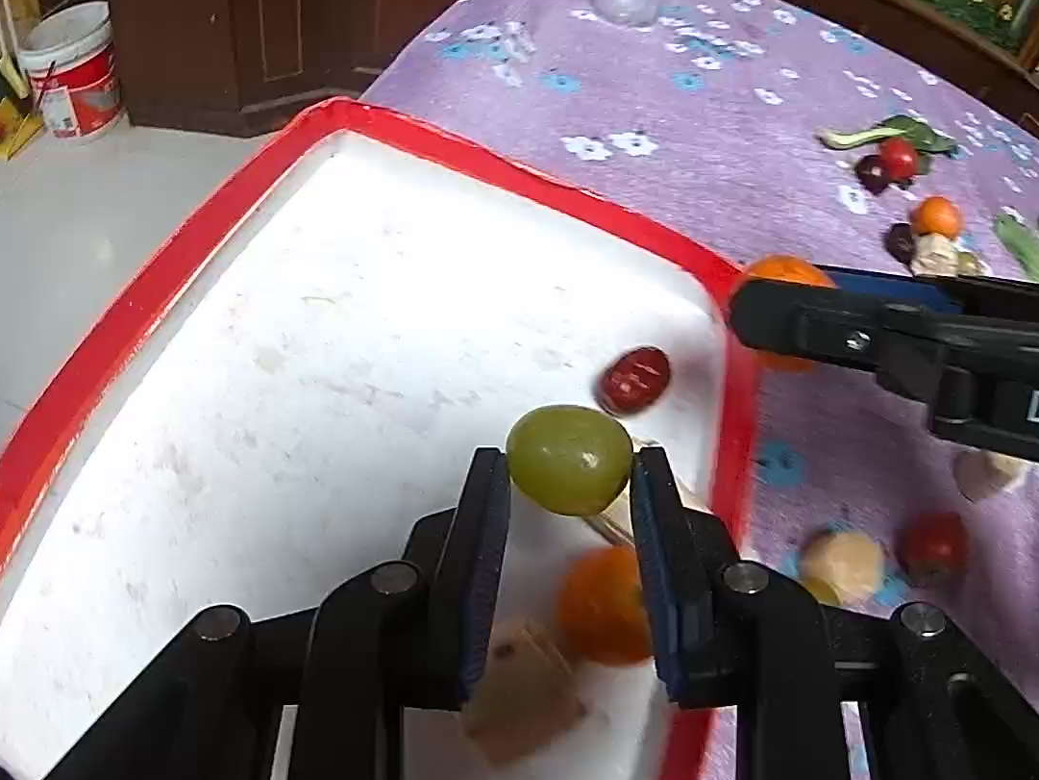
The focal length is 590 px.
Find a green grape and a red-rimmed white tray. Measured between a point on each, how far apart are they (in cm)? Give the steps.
Green grape: pixel (567, 457), depth ≈ 11.4 cm
Red-rimmed white tray: pixel (300, 379), depth ≈ 18.3 cm
Difference in the image plane ≈ 8.9 cm
Depth difference = 18.3 − 11.4 = 6.9 cm
Total distance = √(difference in the image plane² + depth difference²) = √(8.9² + 6.9²) = 11.3 cm
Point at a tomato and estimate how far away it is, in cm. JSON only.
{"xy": [599, 614], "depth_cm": 13.9}
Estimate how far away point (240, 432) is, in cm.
16.5
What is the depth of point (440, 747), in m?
0.126
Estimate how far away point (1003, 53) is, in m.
1.139
